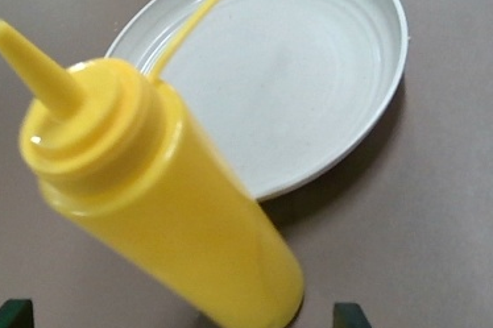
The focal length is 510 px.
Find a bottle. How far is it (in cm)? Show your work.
Location: (160, 194)
Endpoints: (93, 236), (185, 105)
Apparent size = sqrt((185 - 93)^2 + (236 - 105)^2) = 160 px
Physical size: about 4.4 cm
Depth = focal length * physical size / apparent size = 510 * 4.4 / 160 = 14.0 cm
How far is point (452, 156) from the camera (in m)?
0.249
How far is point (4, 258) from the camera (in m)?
0.318
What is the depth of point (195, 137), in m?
0.140
